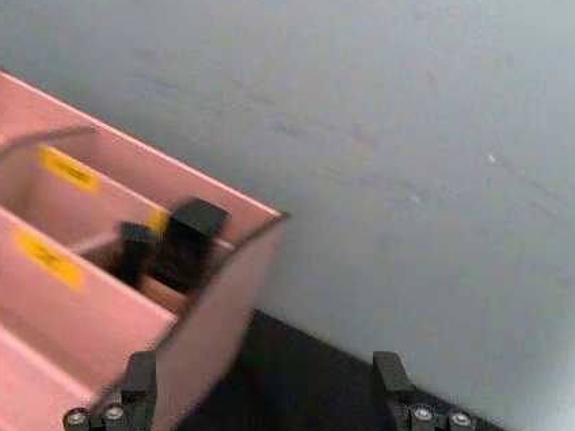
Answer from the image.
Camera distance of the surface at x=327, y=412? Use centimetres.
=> 40.6
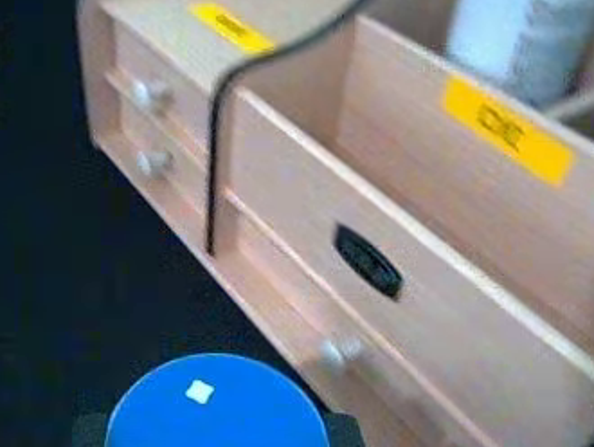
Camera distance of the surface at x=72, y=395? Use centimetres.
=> 26.0
